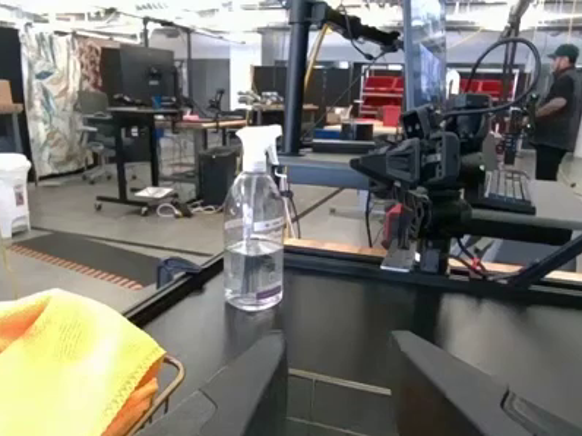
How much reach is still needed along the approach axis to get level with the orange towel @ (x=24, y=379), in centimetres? 9.0 centimetres.
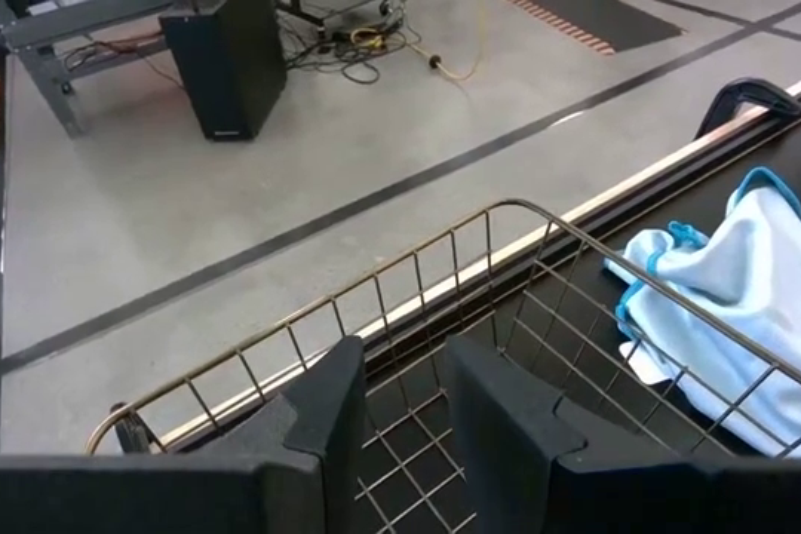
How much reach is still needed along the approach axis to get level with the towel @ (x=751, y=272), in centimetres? 20.7 centimetres.
